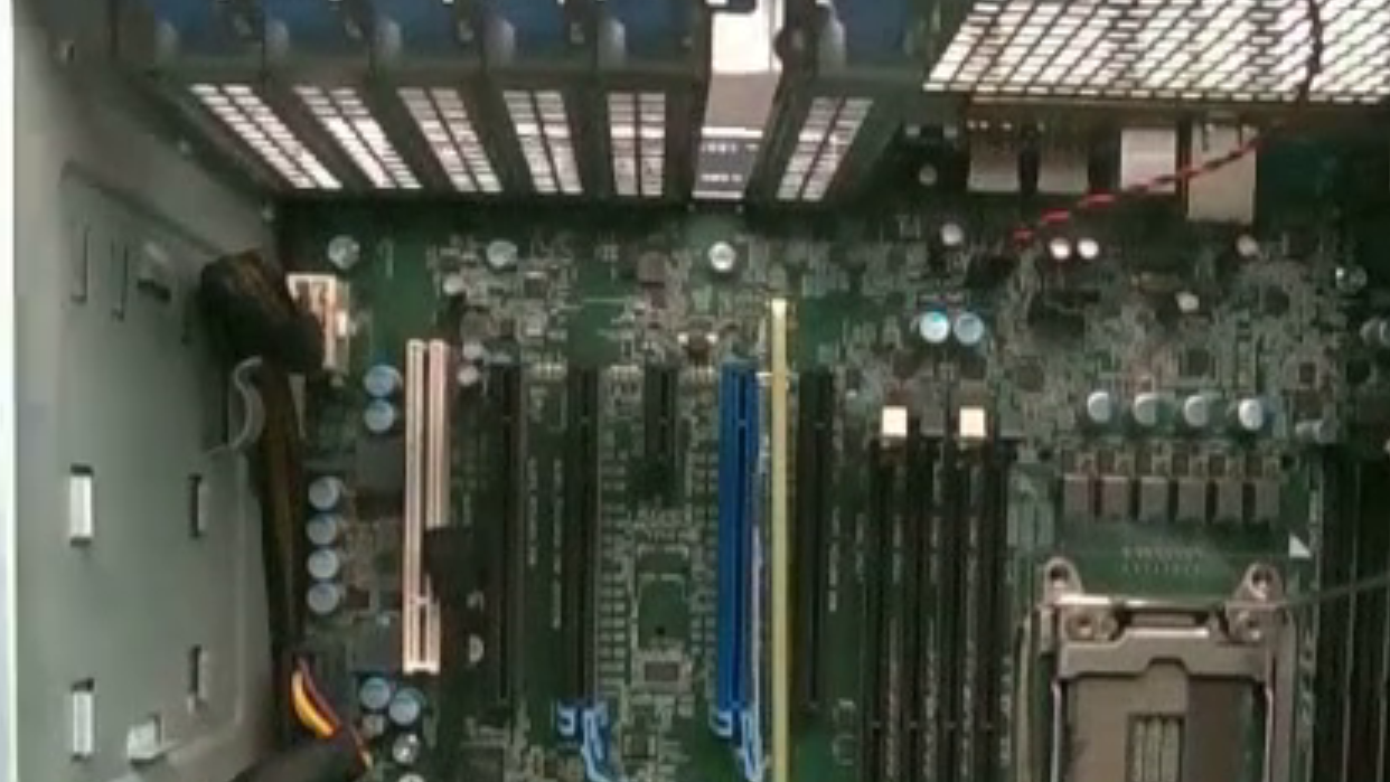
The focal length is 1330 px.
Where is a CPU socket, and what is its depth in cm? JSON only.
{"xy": [1166, 713], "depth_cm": 35.8}
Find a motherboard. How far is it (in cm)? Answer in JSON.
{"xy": [888, 565], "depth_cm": 35.4}
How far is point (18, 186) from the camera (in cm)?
20.8
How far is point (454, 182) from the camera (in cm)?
32.9
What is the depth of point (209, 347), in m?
0.300
